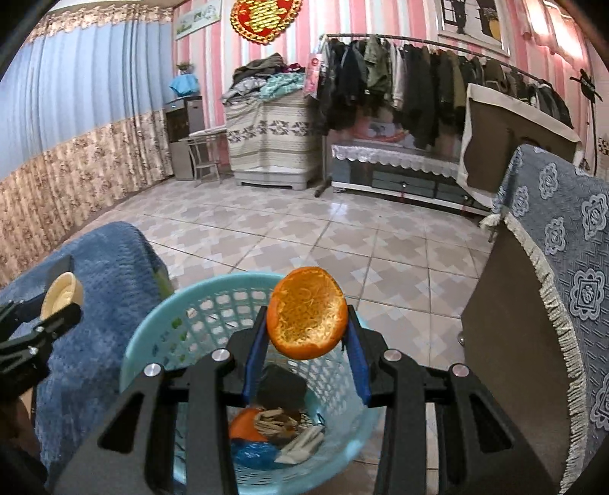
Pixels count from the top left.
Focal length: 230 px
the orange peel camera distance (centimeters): 10.3
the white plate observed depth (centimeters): White plate not visible.
